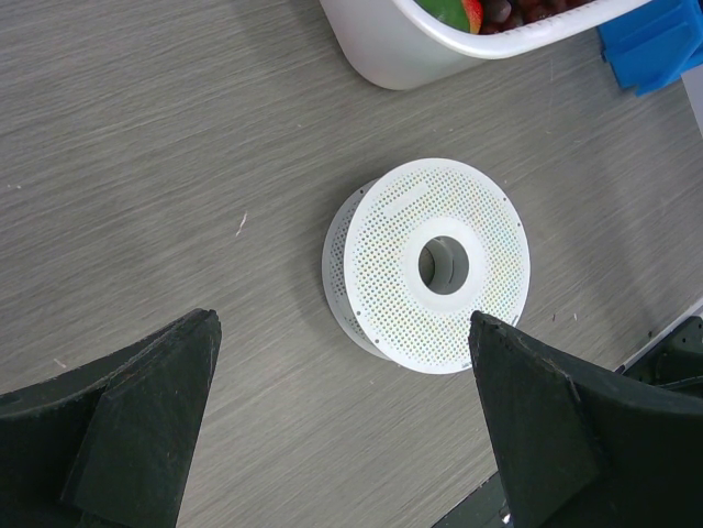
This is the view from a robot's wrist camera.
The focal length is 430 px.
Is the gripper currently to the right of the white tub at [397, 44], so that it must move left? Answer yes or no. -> No.
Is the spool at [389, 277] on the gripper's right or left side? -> I'd say right.
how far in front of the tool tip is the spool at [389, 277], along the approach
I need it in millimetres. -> Approx. 152 mm.
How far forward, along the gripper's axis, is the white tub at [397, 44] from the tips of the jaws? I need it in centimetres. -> About 28.1 cm along the axis.
